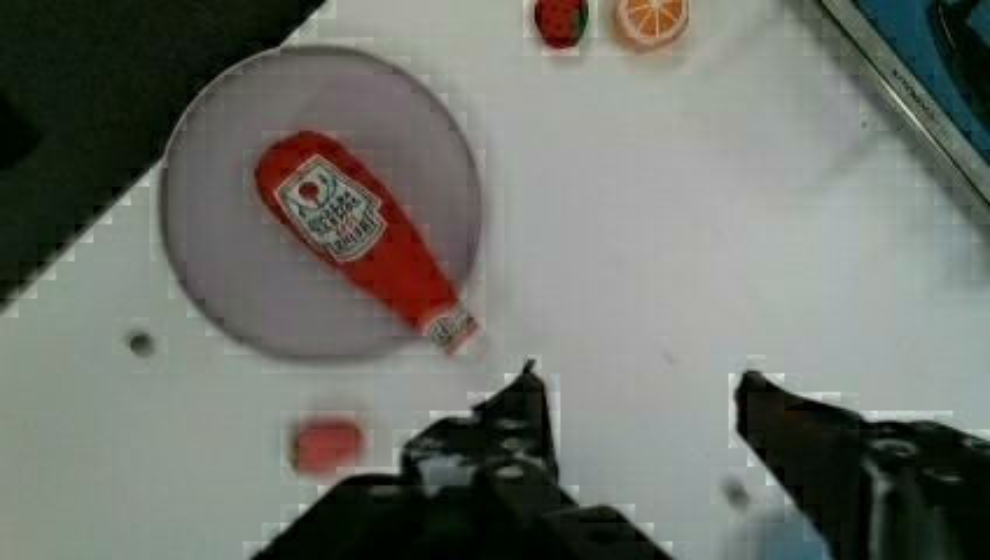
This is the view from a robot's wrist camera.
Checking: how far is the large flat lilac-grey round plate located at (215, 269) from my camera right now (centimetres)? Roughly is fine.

55

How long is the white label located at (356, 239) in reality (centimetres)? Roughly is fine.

7

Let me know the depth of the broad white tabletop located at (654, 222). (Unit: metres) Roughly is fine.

0.58

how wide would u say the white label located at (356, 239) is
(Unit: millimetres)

52

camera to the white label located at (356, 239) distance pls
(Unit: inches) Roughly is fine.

20

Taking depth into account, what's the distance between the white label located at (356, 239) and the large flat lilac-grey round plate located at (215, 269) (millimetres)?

119

